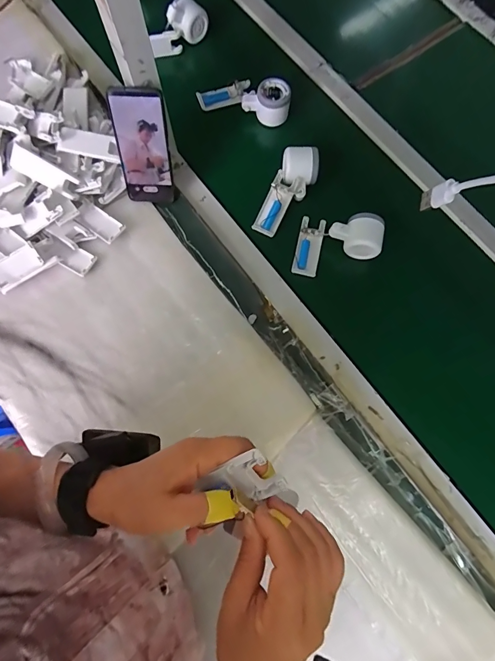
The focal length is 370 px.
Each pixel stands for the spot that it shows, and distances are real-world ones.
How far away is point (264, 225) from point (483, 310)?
51.5cm

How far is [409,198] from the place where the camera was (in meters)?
0.77

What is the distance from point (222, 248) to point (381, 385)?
514mm

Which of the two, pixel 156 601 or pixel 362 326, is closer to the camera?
pixel 156 601

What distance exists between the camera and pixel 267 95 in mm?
641

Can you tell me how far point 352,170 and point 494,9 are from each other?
1.446 feet

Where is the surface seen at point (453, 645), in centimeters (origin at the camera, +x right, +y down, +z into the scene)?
(25.6, 39.0, 45.5)

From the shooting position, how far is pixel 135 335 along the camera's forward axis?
569 millimetres

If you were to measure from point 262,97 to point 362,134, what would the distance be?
0.729 feet

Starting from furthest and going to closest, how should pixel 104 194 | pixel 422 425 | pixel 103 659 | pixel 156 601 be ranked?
pixel 422 425, pixel 104 194, pixel 156 601, pixel 103 659

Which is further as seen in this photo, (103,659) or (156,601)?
(156,601)

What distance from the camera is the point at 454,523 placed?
0.50 m

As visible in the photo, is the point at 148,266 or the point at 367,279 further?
the point at 367,279

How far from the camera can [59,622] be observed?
22.3 centimetres

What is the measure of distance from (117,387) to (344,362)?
0.34m

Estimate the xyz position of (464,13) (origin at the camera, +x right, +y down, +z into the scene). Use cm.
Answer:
(44.9, -65.6, 76.0)

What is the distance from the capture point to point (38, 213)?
564 mm

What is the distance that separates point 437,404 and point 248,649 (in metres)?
0.69

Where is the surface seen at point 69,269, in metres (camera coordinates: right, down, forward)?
(-0.280, -0.096, 0.576)

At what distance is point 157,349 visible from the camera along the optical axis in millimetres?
563

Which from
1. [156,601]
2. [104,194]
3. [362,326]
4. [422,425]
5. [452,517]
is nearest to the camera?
[156,601]

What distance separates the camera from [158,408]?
540 millimetres

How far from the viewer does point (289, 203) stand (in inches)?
24.16
